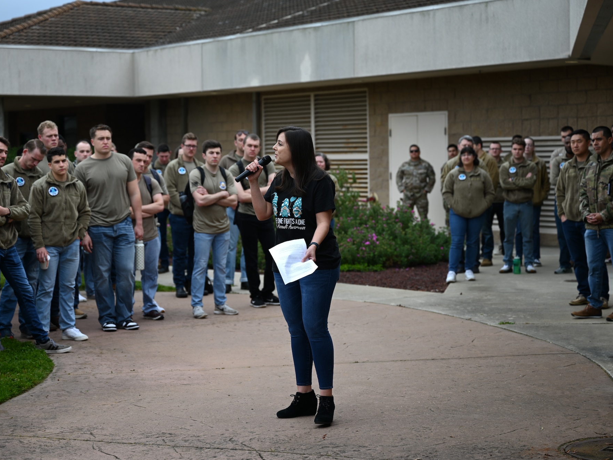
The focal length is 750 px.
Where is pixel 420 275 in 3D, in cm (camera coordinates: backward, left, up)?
(-1210, -184, -73)

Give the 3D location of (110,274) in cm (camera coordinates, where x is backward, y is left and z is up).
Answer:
(-878, 229, -53)

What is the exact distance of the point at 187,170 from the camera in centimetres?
1108

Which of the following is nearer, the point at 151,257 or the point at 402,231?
the point at 151,257

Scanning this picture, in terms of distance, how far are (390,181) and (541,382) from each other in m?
11.9

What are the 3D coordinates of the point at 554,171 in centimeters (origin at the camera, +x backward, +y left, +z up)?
(-1232, -408, 96)

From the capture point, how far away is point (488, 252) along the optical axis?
1302 centimetres

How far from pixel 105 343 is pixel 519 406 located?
4.34 metres

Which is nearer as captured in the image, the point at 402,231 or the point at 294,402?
the point at 294,402

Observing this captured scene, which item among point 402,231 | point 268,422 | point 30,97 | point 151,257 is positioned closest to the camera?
point 268,422

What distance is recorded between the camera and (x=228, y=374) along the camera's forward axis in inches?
253

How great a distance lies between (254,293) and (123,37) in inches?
619

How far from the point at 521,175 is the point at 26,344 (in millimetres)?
8030

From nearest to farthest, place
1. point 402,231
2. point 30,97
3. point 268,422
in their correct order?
point 268,422
point 402,231
point 30,97

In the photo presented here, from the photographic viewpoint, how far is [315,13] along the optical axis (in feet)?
64.7

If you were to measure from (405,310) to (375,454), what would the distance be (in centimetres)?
485

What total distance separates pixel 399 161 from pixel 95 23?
40.2ft

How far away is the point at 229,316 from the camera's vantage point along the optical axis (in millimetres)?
9136

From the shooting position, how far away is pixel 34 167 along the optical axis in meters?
7.91

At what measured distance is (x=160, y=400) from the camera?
5.65 metres

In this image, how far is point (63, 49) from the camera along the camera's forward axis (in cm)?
1983

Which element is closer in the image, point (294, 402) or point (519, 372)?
point (294, 402)

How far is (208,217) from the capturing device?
29.7 ft
